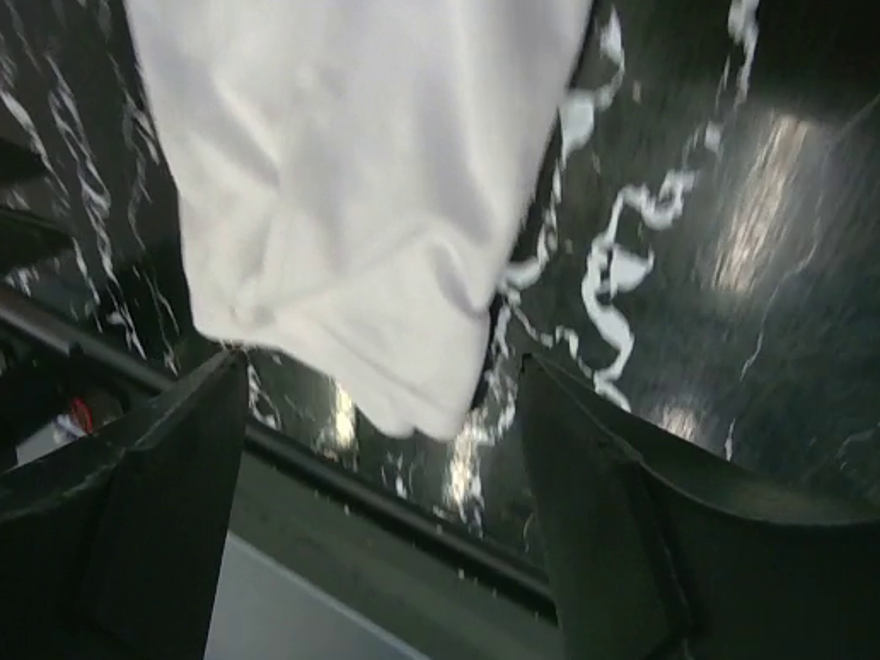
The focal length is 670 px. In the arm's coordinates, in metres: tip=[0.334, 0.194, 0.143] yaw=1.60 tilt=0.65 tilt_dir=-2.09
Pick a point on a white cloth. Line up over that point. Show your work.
White cloth: at (357, 33)
Spot straight below the gripper: (580, 168)
Error right in the picture: about -0.095 m
Error up in the picture: about 0.040 m
Picture right, in the arm's axes = (cos(yaw), sin(yaw)) = (cos(1.60), sin(1.60)) = (-0.029, 1.000)
Picture up, in the arm's axes = (-sin(yaw), cos(yaw)) = (-1.000, -0.029)
Move = error right * picture right + error up * picture up = -0.095 * (-0.029, 1.000) + 0.040 * (-1.000, -0.029) = (-0.037, -0.096) m
Goal = tip + move = (0.334, 0.194) + (-0.037, -0.096) = (0.297, 0.098) m
Distance to move = sqrt((-0.037)^2 + (-0.096)^2) = 0.103 m
Lined up before moving (within 0.02 m)? 0.103 >= 0.02, so no
